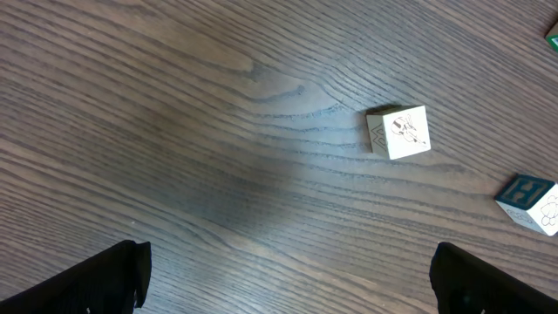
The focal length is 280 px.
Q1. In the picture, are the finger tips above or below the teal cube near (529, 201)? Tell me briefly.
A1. The finger tips appear below the teal cube near (529, 201) in the picture.

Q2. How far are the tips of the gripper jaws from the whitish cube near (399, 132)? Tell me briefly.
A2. About 5.2 inches from the whitish cube near (399, 132).

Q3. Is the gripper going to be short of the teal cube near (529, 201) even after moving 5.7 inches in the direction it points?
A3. No.

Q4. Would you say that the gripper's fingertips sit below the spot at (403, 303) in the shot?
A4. No.

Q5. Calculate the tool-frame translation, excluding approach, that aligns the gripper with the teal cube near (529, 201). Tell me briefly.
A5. Shift 7.5 inches right and 2.0 inches down.

